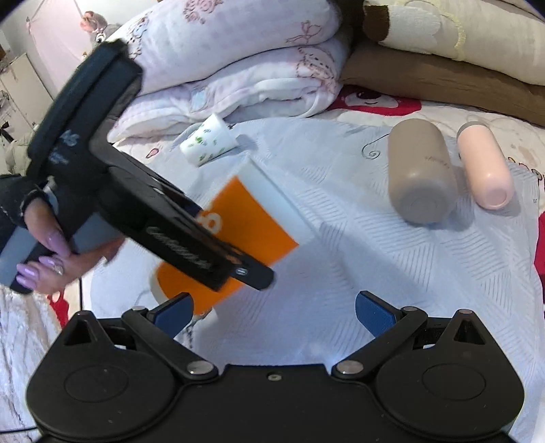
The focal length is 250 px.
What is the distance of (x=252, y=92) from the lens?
1.331 feet

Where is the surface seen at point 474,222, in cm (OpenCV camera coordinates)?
(22.3, -1.7, 21.5)

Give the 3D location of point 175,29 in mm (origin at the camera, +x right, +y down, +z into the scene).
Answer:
(-179, -384, 324)

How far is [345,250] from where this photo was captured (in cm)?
25.0

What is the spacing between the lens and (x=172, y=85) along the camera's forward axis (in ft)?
1.526

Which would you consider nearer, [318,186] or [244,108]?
[318,186]

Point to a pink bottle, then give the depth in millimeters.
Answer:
(483,167), 199 millimeters

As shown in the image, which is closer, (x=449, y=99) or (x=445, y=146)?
(x=445, y=146)

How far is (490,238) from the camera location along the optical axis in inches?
7.87

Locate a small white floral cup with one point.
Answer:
(209, 139)

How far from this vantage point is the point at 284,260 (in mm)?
265

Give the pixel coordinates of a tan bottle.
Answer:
[420,173]

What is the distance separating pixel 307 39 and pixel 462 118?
0.325 metres

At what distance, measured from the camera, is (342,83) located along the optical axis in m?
0.417

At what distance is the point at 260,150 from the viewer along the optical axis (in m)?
0.388

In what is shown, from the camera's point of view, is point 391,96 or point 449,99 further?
point 391,96

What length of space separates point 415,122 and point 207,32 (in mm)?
364

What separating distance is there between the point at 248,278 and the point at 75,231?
107 millimetres

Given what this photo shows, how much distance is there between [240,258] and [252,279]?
1.6 cm

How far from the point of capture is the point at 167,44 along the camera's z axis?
35.1 centimetres
